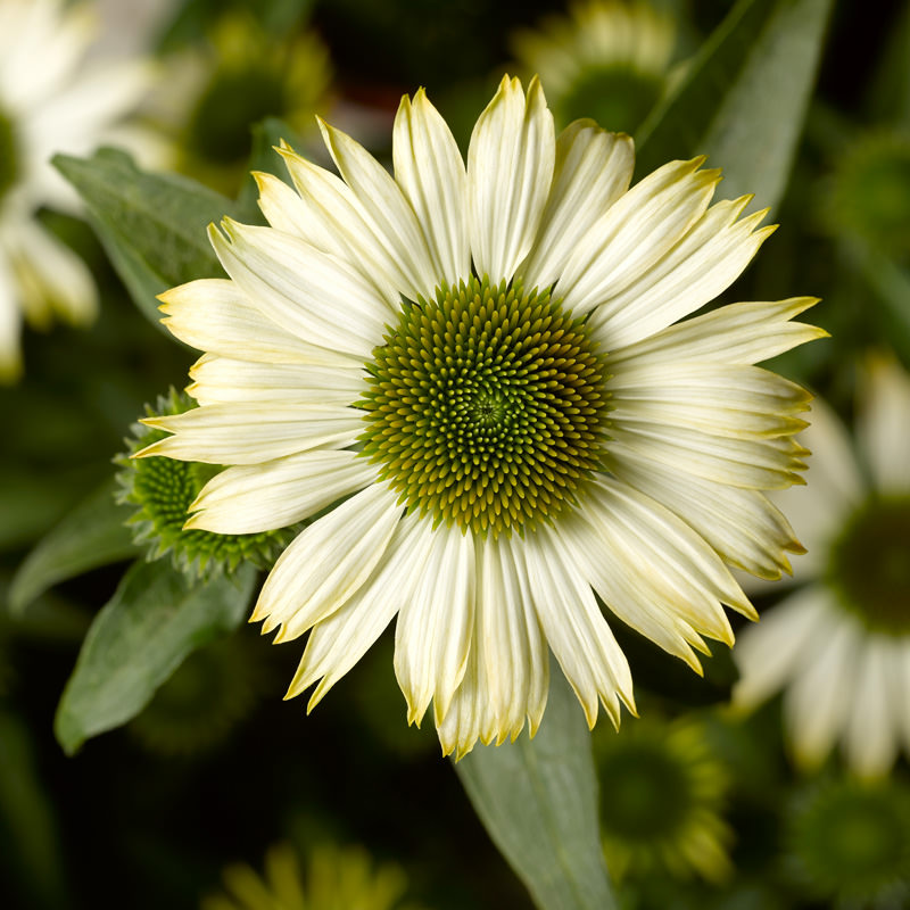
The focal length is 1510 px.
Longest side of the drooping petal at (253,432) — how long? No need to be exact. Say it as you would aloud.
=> Three centimetres
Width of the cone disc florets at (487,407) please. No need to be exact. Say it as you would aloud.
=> Three centimetres
